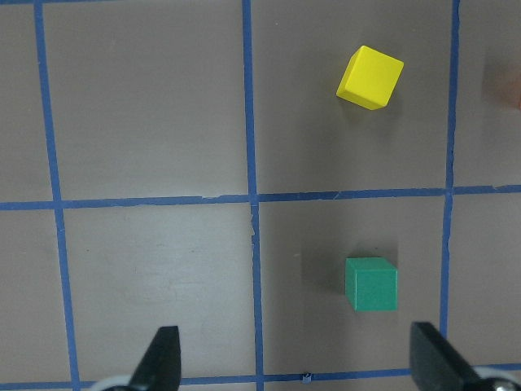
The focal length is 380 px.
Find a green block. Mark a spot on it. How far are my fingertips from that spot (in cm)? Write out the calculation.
Where the fingertips would meet: at (291, 332), depth ≈ 16.0 cm
Green block: at (371, 277), depth ≈ 42.7 cm
Ahead = object depth − fingertip depth = 42.7 − 16.0 = 26.7 cm
Right of the fingertips ≈ 11.1 cm
Down from the fingertips ≈ 3.3 cm
Straight-line distance = √(ahead² + right² + down²) = √(26.7² + 11.1² + 3.3²) = 29.1 cm
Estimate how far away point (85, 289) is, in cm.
47.7
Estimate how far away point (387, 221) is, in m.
0.471
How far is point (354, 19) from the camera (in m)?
0.439
